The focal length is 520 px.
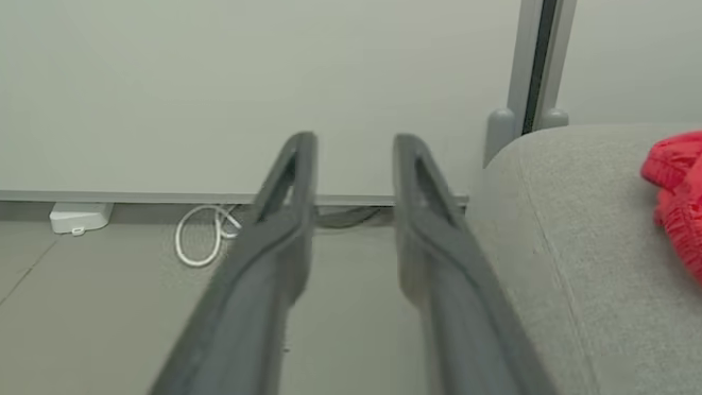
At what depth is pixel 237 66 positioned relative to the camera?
745 millimetres

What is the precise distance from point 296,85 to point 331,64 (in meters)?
0.063

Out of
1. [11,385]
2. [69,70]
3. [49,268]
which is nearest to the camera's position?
[11,385]

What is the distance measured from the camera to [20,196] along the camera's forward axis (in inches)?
35.42

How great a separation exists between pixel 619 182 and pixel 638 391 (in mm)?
182

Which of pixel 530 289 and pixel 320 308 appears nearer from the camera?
pixel 530 289

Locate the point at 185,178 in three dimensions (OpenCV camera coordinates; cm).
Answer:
(-27.2, -3.1, 86.2)

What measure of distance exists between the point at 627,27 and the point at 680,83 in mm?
129

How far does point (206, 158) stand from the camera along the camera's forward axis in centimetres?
83.8

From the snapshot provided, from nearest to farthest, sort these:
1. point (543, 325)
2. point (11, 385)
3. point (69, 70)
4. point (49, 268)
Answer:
point (543, 325) → point (11, 385) → point (69, 70) → point (49, 268)

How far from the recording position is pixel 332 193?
0.862 m

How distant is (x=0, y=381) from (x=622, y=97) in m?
0.926

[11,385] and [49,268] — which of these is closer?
[11,385]

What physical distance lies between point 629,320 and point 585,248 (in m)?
0.065

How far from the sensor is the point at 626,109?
29.97 inches

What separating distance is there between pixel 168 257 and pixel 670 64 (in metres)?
0.823

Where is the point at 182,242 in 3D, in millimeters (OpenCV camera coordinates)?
(-285, 74, 900)

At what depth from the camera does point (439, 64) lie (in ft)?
2.396

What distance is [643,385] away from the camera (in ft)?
0.881

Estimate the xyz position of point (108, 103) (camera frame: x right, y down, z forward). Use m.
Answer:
(-0.372, -0.144, 0.788)

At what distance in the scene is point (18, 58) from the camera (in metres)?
0.752

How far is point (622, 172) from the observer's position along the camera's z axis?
408 mm

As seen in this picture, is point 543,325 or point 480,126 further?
point 480,126
